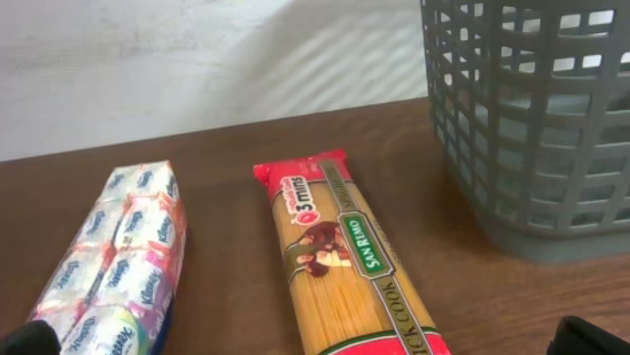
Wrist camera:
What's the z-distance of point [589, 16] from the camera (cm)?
~22.7 cm.
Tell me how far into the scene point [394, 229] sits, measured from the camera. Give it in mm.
~389 mm.
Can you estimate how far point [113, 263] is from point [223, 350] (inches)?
~3.8 in.
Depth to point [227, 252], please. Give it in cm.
~39.0 cm.
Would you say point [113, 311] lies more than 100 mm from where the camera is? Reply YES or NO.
YES.
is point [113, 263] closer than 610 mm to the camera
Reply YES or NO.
YES.
